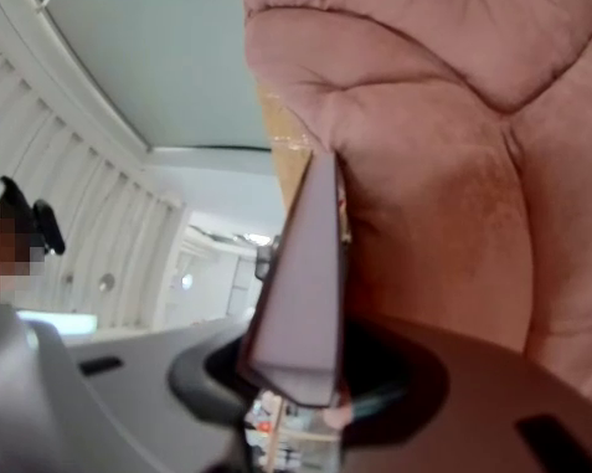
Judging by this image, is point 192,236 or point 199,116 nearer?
point 199,116

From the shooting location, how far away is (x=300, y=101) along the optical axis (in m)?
0.21

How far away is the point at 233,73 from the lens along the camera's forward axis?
32.15 inches

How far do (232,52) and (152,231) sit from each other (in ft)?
8.23

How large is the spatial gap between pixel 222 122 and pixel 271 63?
4.183ft

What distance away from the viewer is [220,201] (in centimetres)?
220.5

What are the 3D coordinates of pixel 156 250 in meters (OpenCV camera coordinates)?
(-2.049, 0.234, 2.419)

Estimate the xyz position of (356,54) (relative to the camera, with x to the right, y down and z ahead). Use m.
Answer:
(0.069, -0.213, 0.152)

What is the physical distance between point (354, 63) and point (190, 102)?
1.43 metres

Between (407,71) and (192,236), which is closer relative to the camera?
(407,71)

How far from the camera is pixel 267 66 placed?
229 millimetres

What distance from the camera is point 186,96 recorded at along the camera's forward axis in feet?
3.25

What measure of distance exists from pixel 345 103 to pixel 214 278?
7.51 metres

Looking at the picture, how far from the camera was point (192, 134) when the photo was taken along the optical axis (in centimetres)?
139.0

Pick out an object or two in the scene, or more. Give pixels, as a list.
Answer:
- book (302, 281)
- pink cushion (489, 129)

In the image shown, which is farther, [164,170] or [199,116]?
[164,170]

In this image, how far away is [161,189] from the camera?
2.12 meters

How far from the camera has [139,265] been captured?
2162mm
